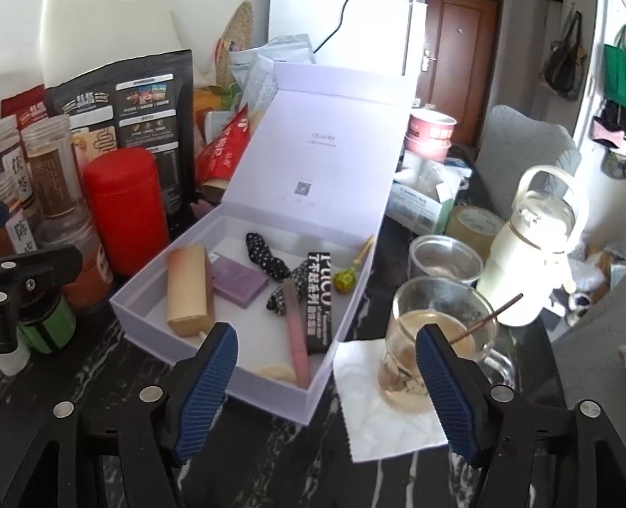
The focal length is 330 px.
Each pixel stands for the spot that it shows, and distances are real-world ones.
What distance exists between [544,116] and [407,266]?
8.020 ft

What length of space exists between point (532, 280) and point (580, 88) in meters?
1.903

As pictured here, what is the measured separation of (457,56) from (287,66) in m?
3.662

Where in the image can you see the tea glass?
(402, 360)

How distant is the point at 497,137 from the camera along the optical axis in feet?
2.418

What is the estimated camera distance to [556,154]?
1.688 feet

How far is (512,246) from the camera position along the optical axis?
315 millimetres

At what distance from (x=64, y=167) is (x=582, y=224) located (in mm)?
550

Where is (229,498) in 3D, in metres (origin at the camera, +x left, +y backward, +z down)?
(0.069, -0.200, 0.196)

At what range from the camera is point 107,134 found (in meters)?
0.380

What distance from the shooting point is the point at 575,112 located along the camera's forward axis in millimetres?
1338

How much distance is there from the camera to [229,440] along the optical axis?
24.4 centimetres

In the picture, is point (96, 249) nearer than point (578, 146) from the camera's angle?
Yes

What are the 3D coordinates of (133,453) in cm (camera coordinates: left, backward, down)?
(4.1, -5.6, 4.6)

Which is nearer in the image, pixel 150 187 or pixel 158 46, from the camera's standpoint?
pixel 150 187

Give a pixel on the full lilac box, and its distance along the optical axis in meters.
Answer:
[143,303], 0.335 meters

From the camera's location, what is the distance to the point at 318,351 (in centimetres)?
31.7

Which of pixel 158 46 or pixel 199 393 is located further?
pixel 158 46

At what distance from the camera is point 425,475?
0.220 metres
